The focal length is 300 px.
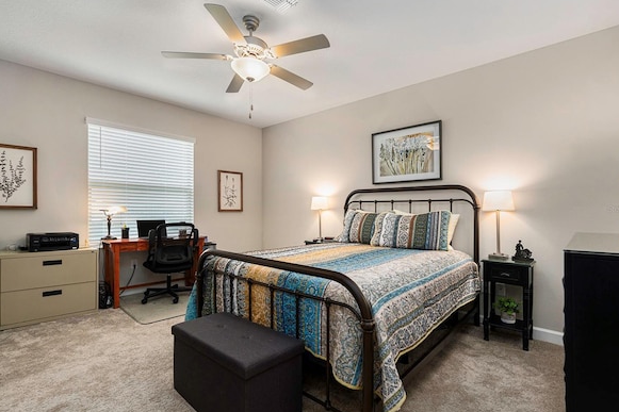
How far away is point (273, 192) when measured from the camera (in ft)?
18.3

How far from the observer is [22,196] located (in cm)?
326

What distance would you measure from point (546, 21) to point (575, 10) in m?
0.18

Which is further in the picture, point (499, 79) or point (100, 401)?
point (499, 79)

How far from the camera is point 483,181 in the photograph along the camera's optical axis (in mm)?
3257

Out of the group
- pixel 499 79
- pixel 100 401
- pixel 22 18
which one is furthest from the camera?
pixel 499 79

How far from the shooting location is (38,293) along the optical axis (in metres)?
3.04

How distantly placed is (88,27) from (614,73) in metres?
4.47

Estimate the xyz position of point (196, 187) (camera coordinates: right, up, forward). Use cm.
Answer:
(-181, 29, 480)

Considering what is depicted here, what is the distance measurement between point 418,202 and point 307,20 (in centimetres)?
237

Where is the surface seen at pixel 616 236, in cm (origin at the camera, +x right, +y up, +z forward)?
(180, -18, 180)

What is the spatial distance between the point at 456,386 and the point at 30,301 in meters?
3.93

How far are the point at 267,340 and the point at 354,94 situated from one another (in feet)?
11.1

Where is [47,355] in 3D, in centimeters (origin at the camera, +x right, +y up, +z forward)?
(-212, -121, 240)

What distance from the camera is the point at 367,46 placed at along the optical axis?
2863 mm

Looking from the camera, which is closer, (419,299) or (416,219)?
(419,299)

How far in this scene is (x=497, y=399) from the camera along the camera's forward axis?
189cm

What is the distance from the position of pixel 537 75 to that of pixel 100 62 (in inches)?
174

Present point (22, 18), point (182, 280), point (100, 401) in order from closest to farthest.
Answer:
point (100, 401), point (22, 18), point (182, 280)

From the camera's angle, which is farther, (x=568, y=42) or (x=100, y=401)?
(x=568, y=42)

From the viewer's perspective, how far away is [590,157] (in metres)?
2.67

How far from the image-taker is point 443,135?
3.52m

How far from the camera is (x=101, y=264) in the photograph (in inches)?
151
